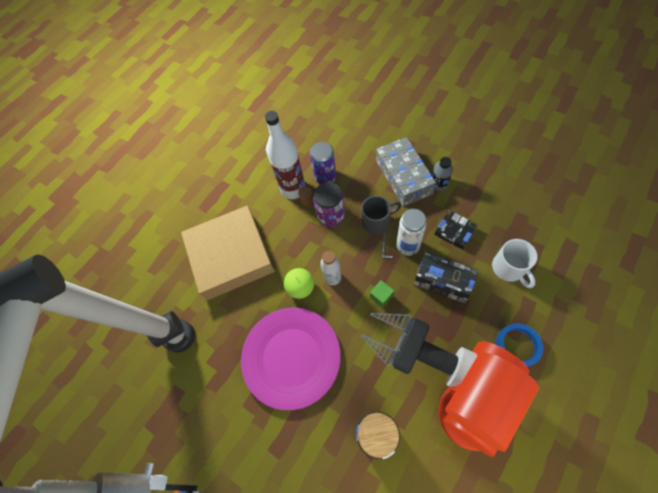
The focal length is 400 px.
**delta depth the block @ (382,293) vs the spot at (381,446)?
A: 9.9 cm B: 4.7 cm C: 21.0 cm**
C

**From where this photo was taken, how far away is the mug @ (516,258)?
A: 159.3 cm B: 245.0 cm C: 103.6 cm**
C

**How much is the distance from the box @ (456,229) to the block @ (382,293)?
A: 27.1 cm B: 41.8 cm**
A

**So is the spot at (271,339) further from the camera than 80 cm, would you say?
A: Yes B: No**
A

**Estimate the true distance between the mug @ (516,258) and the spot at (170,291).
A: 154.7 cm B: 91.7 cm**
B

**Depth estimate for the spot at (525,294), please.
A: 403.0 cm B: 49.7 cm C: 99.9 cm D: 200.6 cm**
C

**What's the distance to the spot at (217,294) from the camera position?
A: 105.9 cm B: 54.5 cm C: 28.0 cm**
A

